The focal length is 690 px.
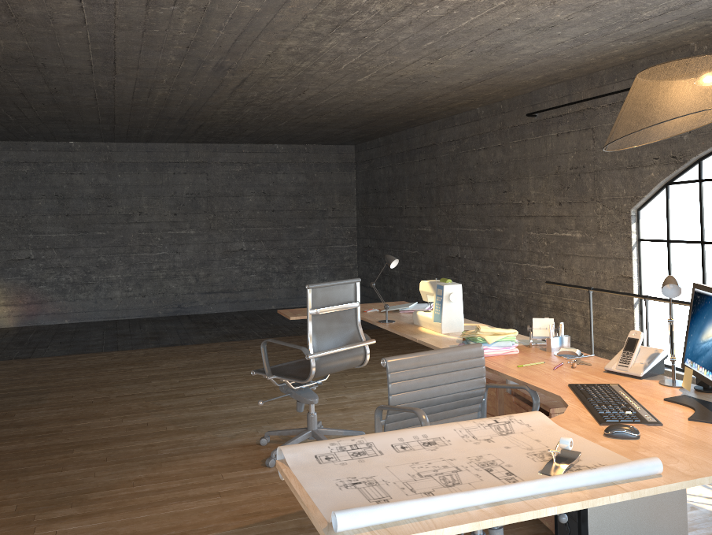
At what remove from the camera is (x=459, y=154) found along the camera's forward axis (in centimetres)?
790

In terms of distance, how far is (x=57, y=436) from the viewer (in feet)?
15.3

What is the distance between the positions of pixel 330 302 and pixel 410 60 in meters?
2.03

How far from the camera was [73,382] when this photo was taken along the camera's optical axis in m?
6.15

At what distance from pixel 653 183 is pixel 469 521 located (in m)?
4.19

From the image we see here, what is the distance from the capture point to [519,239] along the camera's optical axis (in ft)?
22.4

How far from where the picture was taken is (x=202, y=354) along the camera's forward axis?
7.23 meters

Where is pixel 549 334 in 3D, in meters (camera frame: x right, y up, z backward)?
(0.90, -0.31, -3.28)

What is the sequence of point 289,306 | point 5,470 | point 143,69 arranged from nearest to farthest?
point 5,470
point 143,69
point 289,306

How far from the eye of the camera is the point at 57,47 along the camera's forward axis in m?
4.39

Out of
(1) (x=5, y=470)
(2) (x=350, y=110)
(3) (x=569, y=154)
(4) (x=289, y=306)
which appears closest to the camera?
(1) (x=5, y=470)

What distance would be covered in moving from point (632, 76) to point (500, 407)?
3094mm

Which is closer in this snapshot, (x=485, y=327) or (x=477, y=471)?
(x=477, y=471)

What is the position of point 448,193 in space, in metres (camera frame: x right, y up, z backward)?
(1.11, 0.88, -8.22)

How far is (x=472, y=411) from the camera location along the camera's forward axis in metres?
2.92

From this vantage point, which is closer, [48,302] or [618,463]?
[618,463]

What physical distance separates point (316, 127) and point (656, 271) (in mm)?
22431

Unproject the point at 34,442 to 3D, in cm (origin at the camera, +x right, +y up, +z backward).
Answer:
(-204, -110, -456)

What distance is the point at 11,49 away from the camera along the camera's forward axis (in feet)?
14.5

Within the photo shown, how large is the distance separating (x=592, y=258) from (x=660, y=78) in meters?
3.85

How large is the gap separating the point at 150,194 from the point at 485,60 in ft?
22.0

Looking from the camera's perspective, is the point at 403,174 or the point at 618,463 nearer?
the point at 618,463

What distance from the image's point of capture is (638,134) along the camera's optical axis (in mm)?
2486
